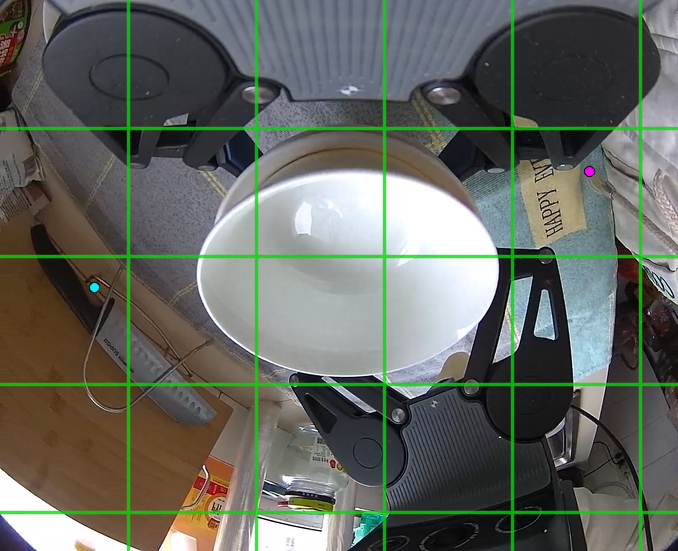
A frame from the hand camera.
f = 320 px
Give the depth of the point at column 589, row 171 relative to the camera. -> roughly 7.2 inches
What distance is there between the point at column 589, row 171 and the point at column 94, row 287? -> roughly 18.6 inches
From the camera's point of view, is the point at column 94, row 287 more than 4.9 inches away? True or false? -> true
